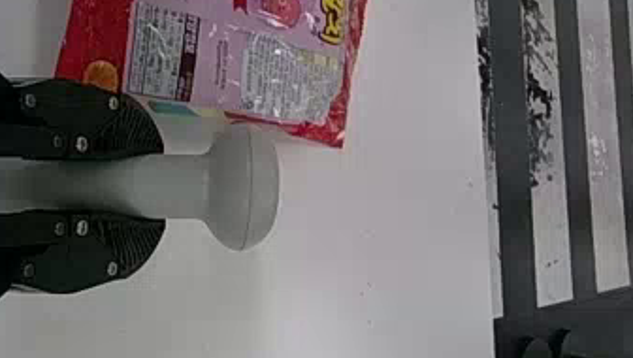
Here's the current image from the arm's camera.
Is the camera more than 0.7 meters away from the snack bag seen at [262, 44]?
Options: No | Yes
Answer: No
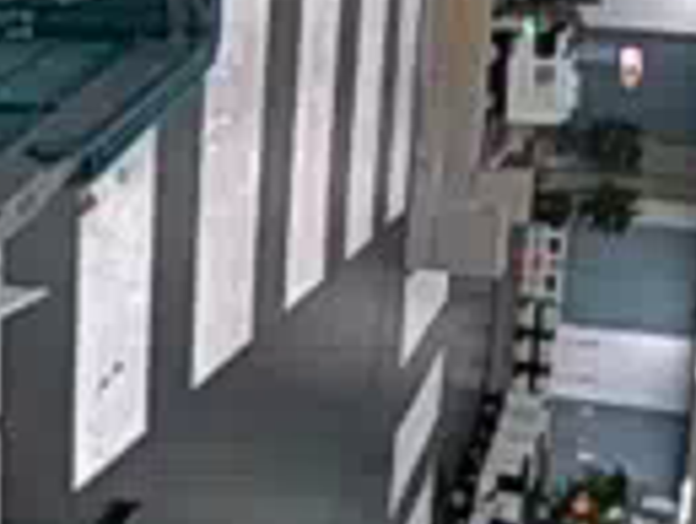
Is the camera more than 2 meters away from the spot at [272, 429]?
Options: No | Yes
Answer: Yes
